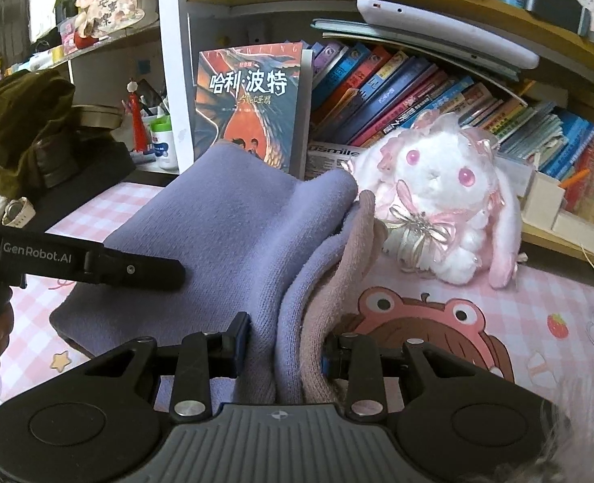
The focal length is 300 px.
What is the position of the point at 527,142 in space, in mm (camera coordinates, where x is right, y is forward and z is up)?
(345, 333, 148)

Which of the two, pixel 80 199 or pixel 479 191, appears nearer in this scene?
pixel 479 191

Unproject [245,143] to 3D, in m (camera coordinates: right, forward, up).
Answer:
(-0.066, 0.374, 0.128)

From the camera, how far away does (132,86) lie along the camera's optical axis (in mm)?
436

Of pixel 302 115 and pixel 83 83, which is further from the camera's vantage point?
pixel 83 83

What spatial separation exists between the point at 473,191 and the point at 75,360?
1.378ft

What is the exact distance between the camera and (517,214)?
0.878 ft

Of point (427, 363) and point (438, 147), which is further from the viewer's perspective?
point (438, 147)

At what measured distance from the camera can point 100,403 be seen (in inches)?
1.88

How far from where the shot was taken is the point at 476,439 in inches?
1.65

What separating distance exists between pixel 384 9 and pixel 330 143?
0.232 metres

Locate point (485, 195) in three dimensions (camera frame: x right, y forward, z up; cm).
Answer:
(19.2, 26.0, 4.8)

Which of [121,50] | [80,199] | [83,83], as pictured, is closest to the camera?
[80,199]

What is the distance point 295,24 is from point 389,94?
0.296 metres

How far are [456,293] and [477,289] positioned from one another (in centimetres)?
3.3

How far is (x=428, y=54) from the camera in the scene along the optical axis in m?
0.303

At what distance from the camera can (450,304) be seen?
0.286 m

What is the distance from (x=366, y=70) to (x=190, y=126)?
274 millimetres

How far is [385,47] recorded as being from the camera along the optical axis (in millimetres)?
352

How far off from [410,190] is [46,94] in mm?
659

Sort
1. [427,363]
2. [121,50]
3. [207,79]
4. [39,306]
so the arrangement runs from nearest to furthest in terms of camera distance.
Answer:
[427,363] → [39,306] → [207,79] → [121,50]

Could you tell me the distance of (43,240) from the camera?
9.2cm

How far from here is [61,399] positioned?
1.74 inches
